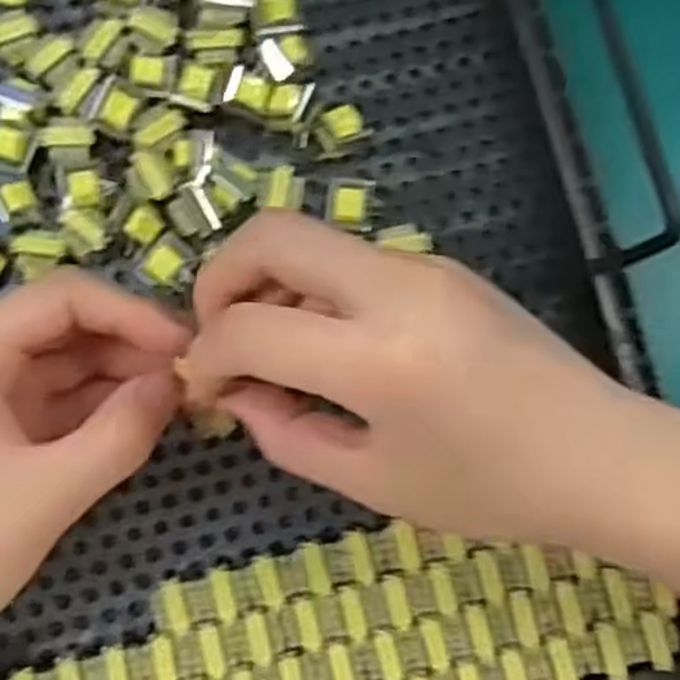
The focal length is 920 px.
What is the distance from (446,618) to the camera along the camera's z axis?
32.4 centimetres

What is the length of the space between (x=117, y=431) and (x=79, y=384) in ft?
0.124

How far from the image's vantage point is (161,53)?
1.123 ft

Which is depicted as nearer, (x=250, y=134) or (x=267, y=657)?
(x=267, y=657)

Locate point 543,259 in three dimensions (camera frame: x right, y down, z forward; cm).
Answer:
(7.7, -3.1, 35.8)

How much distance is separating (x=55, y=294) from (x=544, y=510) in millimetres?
155

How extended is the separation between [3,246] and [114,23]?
0.094m

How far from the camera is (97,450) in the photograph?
26.9 centimetres

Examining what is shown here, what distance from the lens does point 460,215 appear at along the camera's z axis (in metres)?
0.357

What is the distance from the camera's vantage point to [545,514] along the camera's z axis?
265mm

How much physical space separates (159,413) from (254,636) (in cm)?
9.1

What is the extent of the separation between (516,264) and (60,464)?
0.625 ft

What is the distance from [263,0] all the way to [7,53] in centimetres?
10.1

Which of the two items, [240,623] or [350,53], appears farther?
[350,53]

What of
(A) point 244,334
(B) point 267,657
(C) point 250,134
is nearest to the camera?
(A) point 244,334

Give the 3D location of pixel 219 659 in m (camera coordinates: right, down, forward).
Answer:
(-0.042, 0.109, 0.316)

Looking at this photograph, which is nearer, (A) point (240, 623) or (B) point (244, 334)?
(B) point (244, 334)

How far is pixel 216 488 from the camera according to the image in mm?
337

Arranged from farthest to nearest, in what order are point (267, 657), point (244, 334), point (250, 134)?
point (250, 134) > point (267, 657) > point (244, 334)

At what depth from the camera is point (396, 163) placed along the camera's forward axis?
356 millimetres

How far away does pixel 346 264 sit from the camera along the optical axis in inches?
9.49

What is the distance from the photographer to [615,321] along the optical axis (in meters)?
0.344

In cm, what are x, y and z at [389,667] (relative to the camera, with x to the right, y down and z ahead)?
(1.6, 11.2, 32.1)
